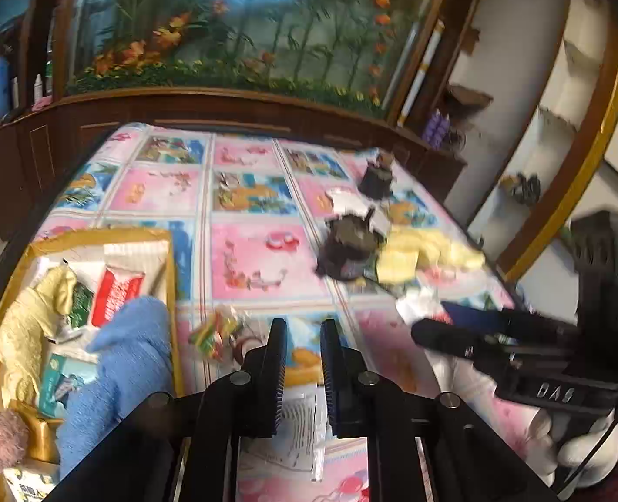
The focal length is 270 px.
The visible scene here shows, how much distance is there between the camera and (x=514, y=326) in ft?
0.485

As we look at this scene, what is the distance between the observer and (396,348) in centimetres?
26.4

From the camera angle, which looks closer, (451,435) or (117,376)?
(451,435)

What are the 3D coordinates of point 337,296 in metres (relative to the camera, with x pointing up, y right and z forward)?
(-0.051, 0.031, 0.295)

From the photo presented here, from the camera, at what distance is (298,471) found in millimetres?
151

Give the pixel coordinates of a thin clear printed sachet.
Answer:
(302, 428)

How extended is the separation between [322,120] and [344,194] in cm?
96.4

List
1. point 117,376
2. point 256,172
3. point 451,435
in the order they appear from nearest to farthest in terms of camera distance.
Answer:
point 451,435, point 117,376, point 256,172

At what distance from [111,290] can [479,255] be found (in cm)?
52.9

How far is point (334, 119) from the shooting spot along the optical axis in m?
1.260

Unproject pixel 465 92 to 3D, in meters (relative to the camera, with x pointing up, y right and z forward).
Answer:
(1.005, 0.975, 1.250)

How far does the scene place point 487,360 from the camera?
0.102 m

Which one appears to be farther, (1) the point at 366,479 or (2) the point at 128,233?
(2) the point at 128,233

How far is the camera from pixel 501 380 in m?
0.088

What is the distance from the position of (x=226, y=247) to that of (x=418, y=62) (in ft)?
4.867

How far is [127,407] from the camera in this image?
0.373 ft

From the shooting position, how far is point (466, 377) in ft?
0.840

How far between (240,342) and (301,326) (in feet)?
0.205
